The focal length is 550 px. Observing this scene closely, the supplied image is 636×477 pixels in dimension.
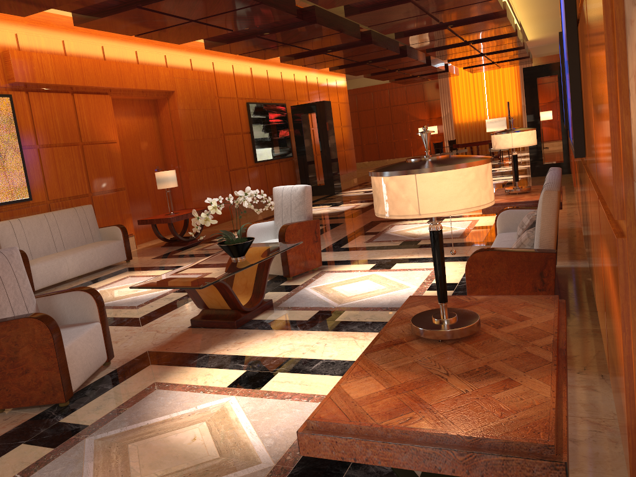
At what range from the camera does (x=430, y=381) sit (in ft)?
5.78

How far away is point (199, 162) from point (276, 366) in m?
8.02

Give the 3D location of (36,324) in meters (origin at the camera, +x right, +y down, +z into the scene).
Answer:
(-1.68, 0.64, 3.28)

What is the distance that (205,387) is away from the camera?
3.42 meters

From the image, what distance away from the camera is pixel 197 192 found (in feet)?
35.9

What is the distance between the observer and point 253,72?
1352 cm

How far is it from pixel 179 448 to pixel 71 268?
522 cm

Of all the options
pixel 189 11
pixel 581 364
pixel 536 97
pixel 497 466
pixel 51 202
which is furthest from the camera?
pixel 536 97

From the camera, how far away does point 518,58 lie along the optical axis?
1825 centimetres

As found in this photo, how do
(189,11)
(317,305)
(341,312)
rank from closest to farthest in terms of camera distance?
(341,312)
(317,305)
(189,11)

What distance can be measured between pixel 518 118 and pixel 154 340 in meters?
21.9

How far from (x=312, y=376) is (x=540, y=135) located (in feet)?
35.6

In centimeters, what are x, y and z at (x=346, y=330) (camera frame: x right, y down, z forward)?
(22, 85, 411)

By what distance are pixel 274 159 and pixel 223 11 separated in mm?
6912

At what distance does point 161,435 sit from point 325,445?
1635 millimetres

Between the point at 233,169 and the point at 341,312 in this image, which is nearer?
the point at 341,312

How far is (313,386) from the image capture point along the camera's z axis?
324 centimetres

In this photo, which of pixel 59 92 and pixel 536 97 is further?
pixel 536 97

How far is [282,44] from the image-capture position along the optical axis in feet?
33.3

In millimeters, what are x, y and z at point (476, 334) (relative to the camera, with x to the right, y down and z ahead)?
(606, 450, 2101)

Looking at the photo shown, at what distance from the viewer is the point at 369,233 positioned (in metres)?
8.09

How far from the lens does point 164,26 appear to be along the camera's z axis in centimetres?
768

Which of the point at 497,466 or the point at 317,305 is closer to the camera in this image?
the point at 497,466
